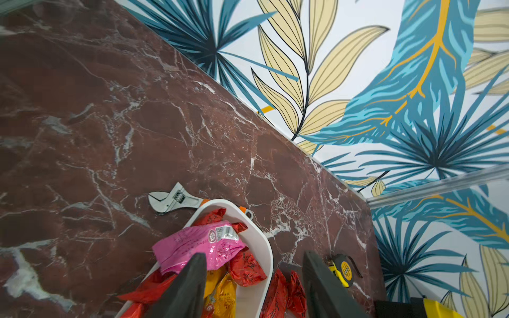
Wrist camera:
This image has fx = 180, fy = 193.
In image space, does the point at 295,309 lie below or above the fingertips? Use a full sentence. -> In the frame, the point at 295,309 is below the fingertips.
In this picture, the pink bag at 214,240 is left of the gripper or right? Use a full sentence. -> From the hand's current position, the pink bag at 214,240 is to the left.
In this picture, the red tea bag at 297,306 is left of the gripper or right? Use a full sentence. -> From the hand's current position, the red tea bag at 297,306 is to the right.
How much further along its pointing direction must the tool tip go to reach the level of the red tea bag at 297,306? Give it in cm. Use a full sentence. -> Measured along the approach axis, the fingertips are short of the red tea bag at 297,306 by 12.4 cm.
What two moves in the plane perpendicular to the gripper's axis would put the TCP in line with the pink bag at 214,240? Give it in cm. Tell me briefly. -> Move the gripper 5.0 cm left and 10.3 cm down.
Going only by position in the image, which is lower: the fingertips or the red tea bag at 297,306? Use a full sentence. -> In the image, the red tea bag at 297,306 appears lower than the fingertips.
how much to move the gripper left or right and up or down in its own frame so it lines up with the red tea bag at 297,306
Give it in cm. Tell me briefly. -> It's 8.5 cm right and 30.8 cm down.
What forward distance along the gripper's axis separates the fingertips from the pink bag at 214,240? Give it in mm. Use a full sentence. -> Measured along the approach axis, the fingertips are short of the pink bag at 214,240 by 97 mm.
